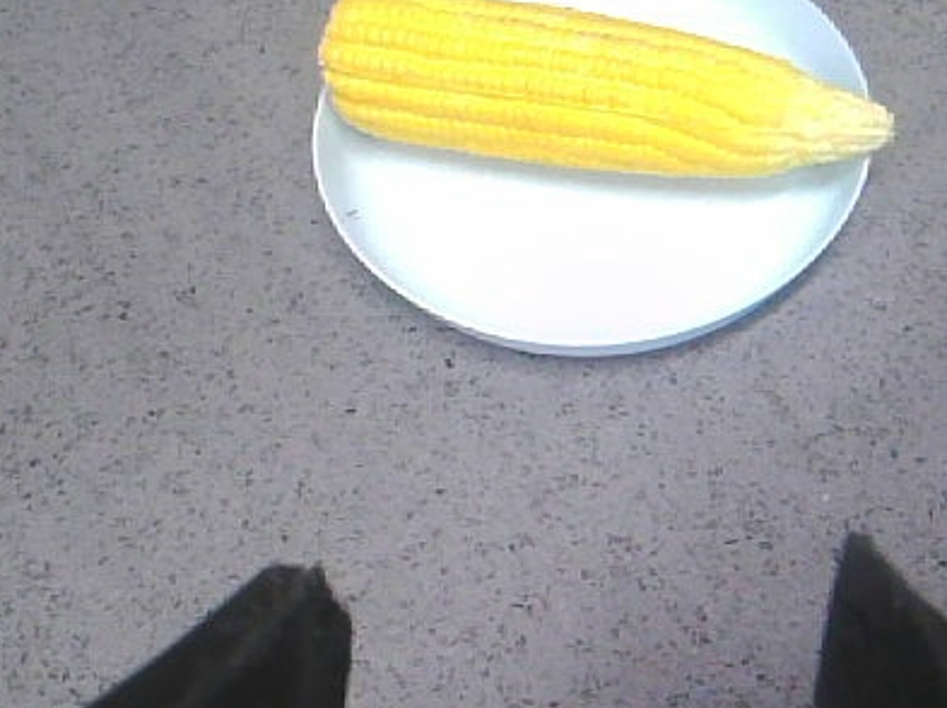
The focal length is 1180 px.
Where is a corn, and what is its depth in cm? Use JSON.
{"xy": [427, 63], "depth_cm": 36.9}
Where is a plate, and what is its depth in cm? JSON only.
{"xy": [550, 261], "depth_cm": 37.9}
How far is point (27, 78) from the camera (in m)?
0.44
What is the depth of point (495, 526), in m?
0.34
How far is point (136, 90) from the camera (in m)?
0.43
